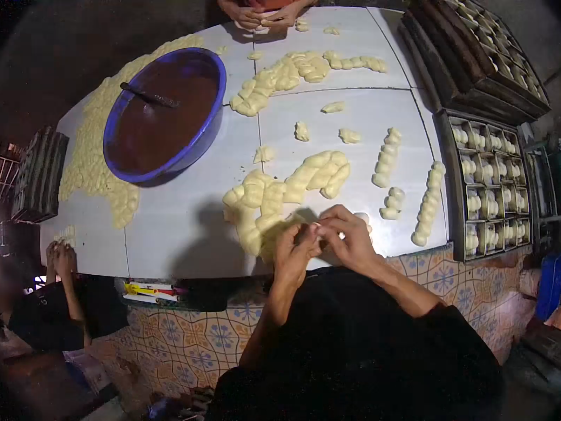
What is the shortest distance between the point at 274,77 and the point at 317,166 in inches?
12.22

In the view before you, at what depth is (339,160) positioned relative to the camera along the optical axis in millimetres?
513

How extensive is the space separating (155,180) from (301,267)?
543 millimetres

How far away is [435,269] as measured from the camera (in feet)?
4.116

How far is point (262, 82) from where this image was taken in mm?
558

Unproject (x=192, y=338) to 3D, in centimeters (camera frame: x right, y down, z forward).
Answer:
(-72.2, 103.2, 141.7)

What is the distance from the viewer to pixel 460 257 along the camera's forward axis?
17.03 inches

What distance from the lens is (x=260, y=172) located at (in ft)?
1.776

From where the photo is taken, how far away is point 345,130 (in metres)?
0.523

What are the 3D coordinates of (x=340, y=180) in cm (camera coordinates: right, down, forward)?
(14.7, -7.4, 51.1)

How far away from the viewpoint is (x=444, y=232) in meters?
0.473

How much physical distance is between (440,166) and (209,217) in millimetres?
662

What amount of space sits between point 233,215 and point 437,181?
1.844ft

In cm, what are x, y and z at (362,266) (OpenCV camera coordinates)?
(12.8, 8.8, 31.6)

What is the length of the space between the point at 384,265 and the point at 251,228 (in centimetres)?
32.1

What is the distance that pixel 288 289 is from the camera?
1.134 ft

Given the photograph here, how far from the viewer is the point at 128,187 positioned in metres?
0.587

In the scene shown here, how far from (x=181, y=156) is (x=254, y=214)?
0.740ft
